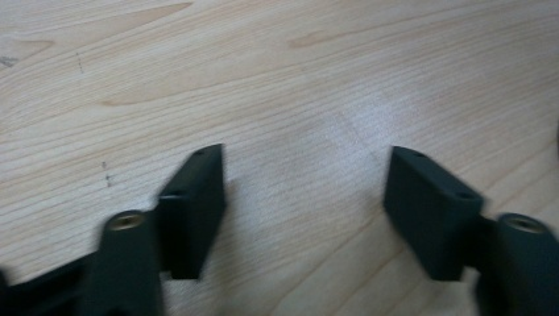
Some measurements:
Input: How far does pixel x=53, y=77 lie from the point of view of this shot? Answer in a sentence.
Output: Seen from the camera, pixel x=53, y=77 lies at a depth of 13.4 centimeters.
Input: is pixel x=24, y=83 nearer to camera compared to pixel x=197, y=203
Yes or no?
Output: no
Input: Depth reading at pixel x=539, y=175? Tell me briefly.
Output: The camera's distance to pixel x=539, y=175 comes out to 11.2 centimeters.
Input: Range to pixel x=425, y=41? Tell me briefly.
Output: The depth of pixel x=425, y=41 is 14.6 centimeters.
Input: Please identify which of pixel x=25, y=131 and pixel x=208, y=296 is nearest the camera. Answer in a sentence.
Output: Of pixel x=208, y=296 and pixel x=25, y=131, the one nearer the lens is pixel x=208, y=296.
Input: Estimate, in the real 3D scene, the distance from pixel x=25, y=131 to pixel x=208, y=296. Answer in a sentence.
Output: Measured point to point, pixel x=25, y=131 and pixel x=208, y=296 are 10.6 centimeters apart.
